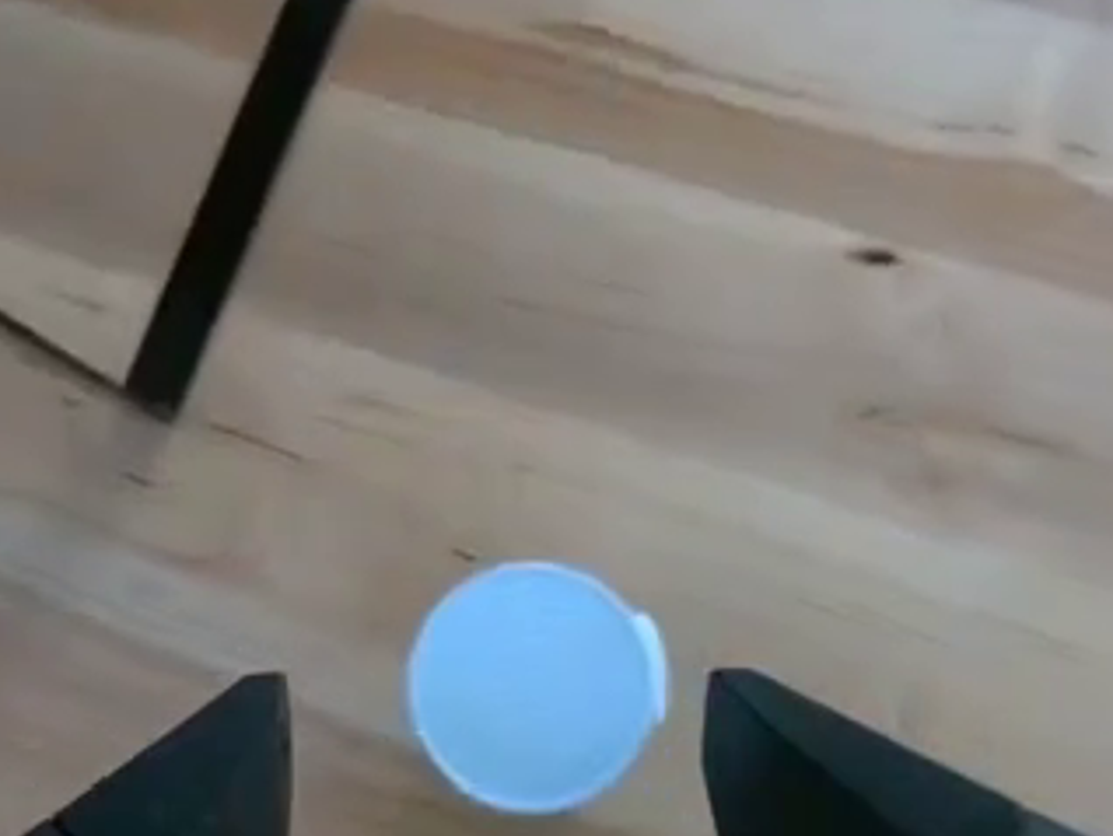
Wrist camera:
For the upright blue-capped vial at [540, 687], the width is 26 millimeters.
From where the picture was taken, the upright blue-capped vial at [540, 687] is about 118 millimeters away.
